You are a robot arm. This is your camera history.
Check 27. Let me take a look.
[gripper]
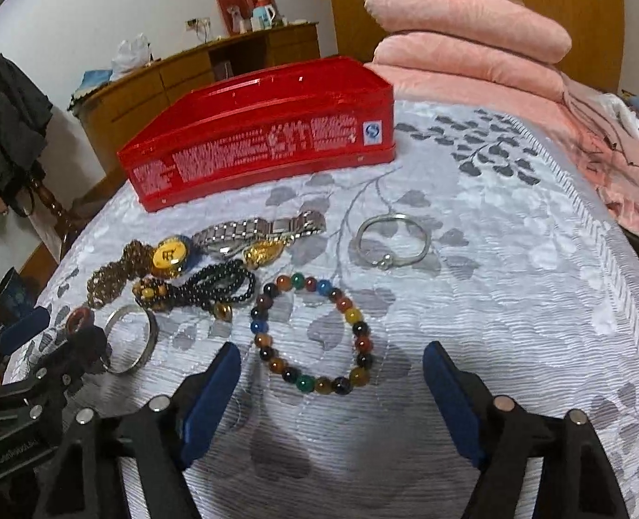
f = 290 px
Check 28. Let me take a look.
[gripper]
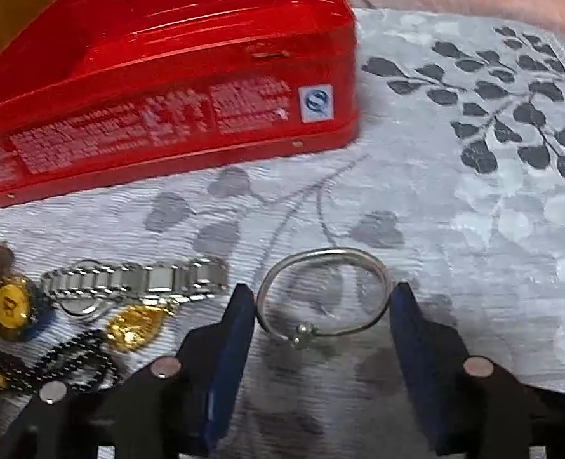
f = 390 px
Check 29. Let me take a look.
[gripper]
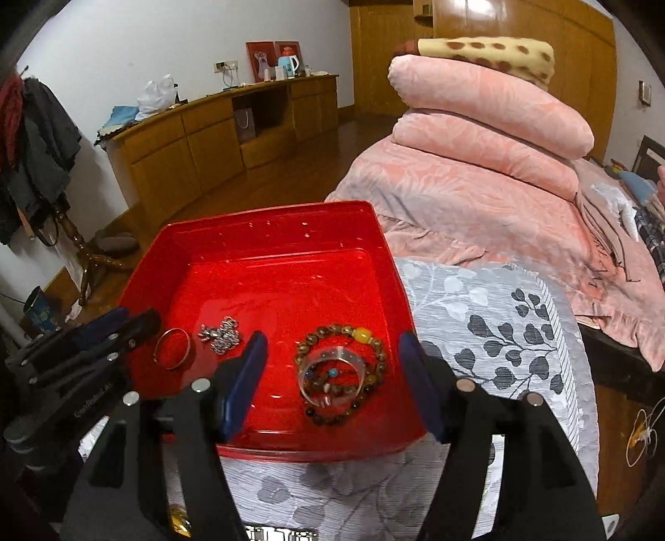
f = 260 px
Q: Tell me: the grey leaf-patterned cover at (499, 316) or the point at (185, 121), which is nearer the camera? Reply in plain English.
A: The grey leaf-patterned cover at (499, 316) sits closer.
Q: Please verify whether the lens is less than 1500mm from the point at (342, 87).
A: no
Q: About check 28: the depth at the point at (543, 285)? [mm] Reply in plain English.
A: Looks like 135mm.
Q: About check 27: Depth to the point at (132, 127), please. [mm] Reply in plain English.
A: Approximately 1144mm.
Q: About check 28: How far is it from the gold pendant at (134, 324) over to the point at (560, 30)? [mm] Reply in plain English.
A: Roughly 688mm.
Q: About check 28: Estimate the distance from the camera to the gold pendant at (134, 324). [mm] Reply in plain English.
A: 147mm, roughly.
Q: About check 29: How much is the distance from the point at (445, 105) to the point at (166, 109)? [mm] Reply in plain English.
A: Roughly 1423mm.
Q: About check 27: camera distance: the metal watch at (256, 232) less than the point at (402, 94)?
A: yes
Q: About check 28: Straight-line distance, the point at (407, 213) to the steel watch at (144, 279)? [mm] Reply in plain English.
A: The distance is about 119mm.
